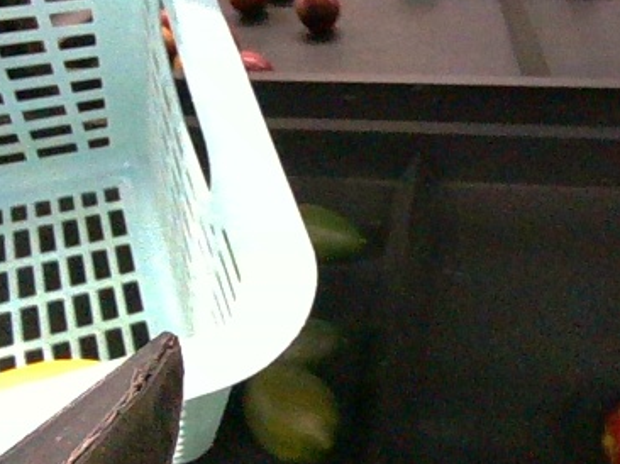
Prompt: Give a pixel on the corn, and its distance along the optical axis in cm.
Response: Not in the image

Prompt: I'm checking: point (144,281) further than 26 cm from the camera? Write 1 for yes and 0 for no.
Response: 1

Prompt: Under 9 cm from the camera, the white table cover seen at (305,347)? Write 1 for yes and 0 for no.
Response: Not in this picture

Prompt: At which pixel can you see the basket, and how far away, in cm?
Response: (241,205), 21.6 cm

